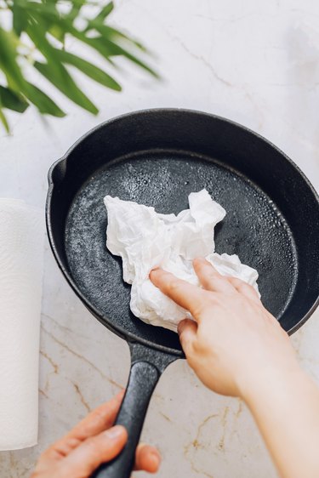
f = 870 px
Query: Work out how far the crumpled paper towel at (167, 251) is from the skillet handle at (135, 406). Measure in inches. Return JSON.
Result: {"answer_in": 8.2}
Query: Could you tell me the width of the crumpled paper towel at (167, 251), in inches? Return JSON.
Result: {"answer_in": 5.8}
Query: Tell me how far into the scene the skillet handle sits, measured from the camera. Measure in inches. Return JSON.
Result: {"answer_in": 30.2}
